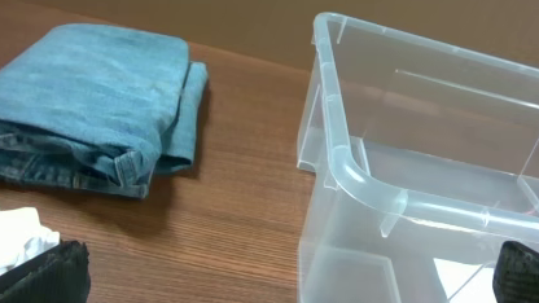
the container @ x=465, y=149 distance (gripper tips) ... 44.8 centimetres
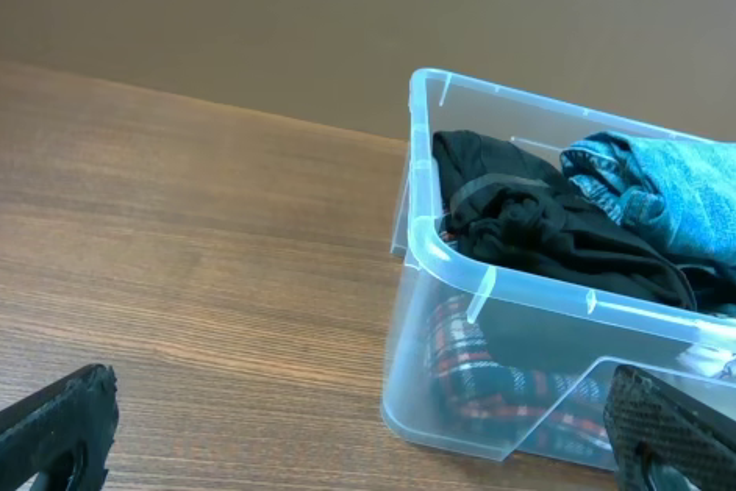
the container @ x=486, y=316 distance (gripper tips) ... 12.9 centimetres
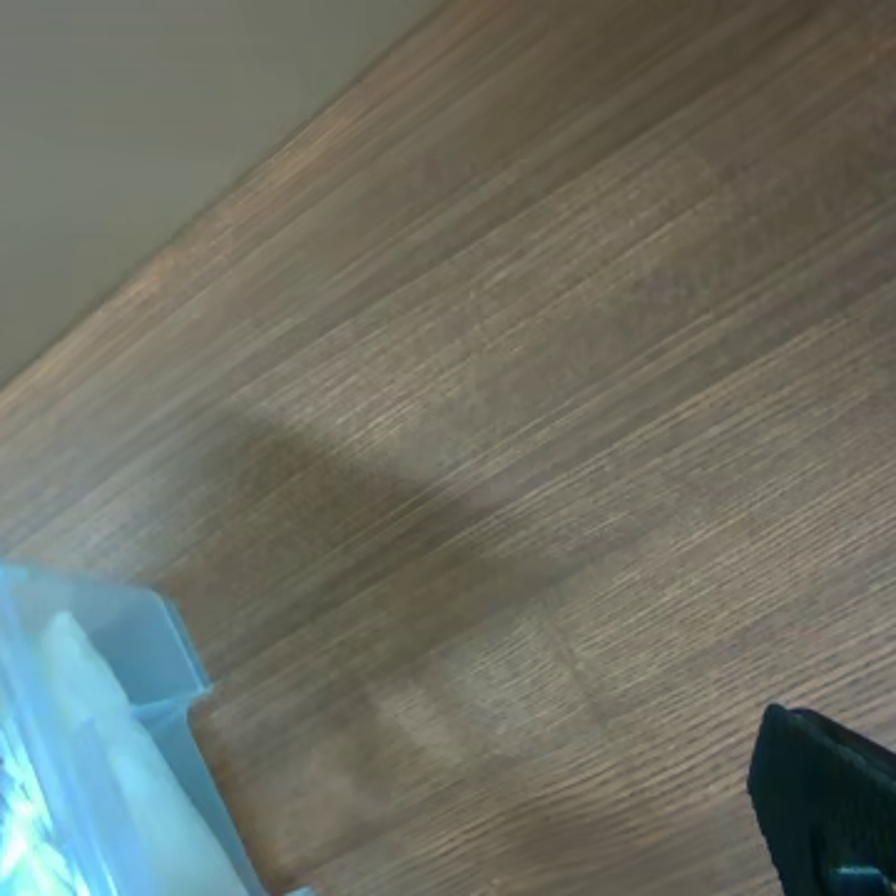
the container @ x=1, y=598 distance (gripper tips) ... 25.3 centimetres
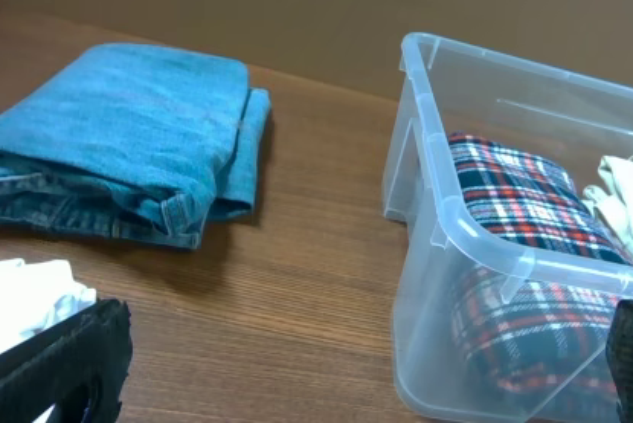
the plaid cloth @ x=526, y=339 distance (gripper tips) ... 16.4 centimetres
